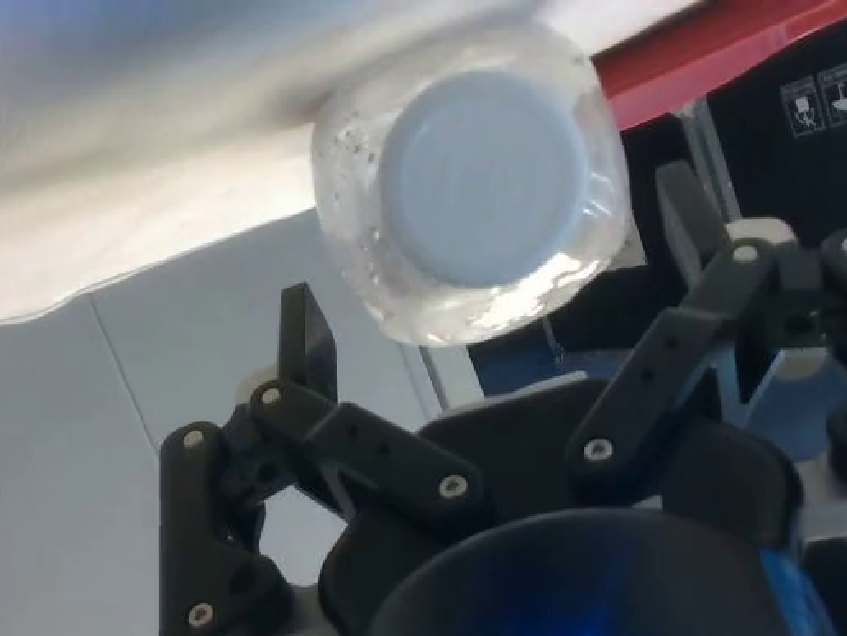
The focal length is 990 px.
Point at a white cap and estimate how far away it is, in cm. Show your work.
Location: (481, 168)
Edge pixels: (484, 71), (484, 286)
Span in pixels = 286 - 71 = 215 px
Physical span ~ 3.0 cm
Depth = focal length * physical span / span in pixels = 990 * 3.0 / 215 = 13.8 cm
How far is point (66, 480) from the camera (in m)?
1.164
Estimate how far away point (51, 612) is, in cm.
116.2
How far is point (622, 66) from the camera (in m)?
0.390
